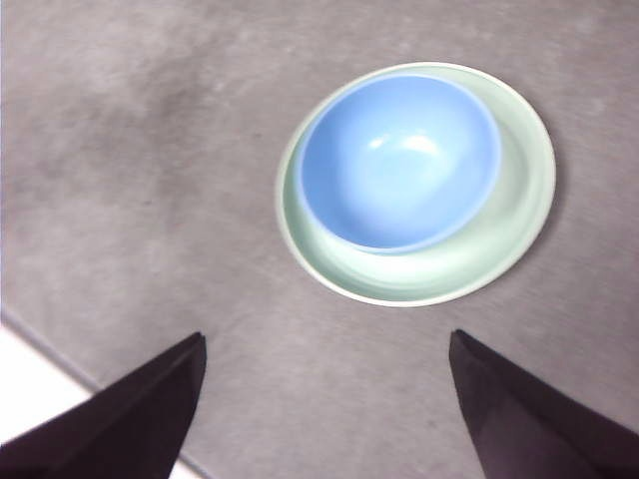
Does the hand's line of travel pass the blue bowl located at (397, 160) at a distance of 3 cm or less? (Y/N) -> N
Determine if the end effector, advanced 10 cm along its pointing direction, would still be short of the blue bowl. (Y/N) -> Y
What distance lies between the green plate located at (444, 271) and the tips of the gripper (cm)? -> 21.6 cm
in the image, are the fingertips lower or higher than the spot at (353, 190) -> lower
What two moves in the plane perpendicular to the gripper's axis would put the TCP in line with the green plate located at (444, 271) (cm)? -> right 8.4 cm, down 6.7 cm
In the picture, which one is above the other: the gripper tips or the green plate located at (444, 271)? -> the green plate located at (444, 271)
